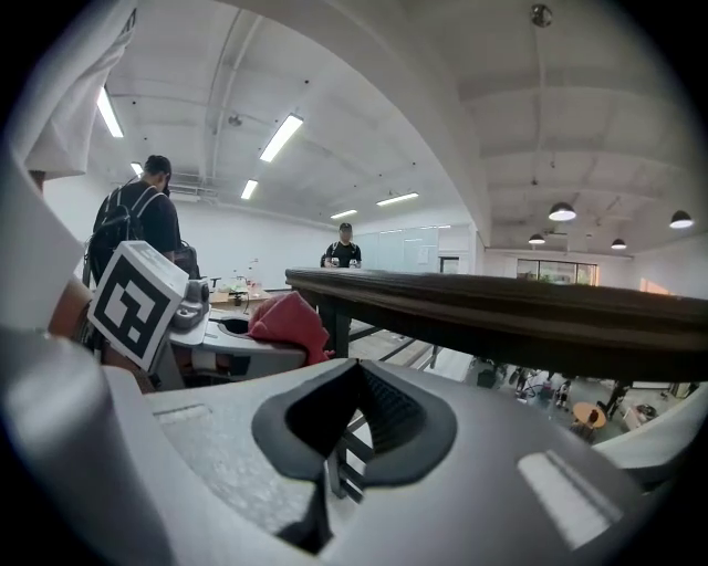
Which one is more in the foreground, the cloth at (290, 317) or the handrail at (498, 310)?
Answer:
Closer: the handrail
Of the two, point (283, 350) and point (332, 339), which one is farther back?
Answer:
My answer is point (332, 339).
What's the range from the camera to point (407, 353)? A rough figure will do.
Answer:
The depth is 6ft.
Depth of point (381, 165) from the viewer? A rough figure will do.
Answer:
I'd say 12ft.
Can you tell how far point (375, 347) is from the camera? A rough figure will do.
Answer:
It's about 7ft away.
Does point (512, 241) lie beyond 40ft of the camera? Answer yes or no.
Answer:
no
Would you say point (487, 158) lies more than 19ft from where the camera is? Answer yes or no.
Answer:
no
